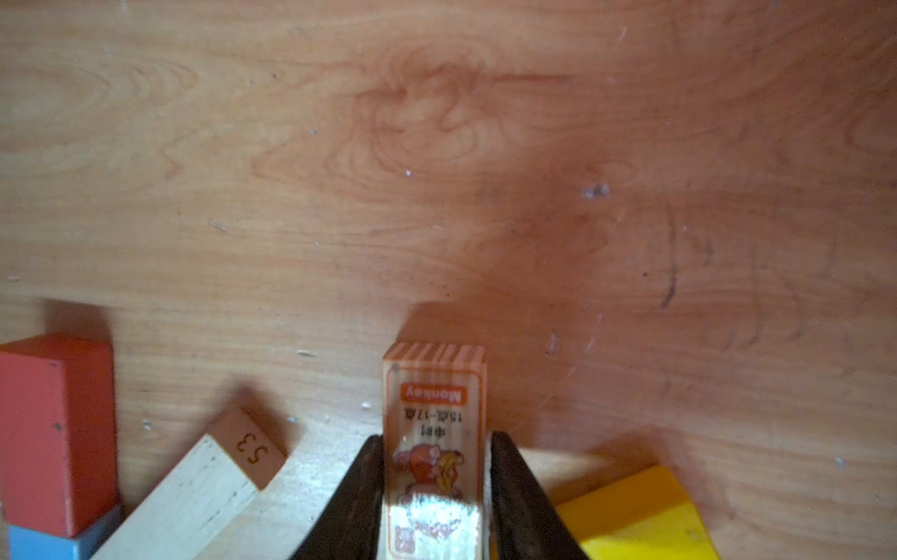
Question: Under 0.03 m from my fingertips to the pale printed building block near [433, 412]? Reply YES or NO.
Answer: YES

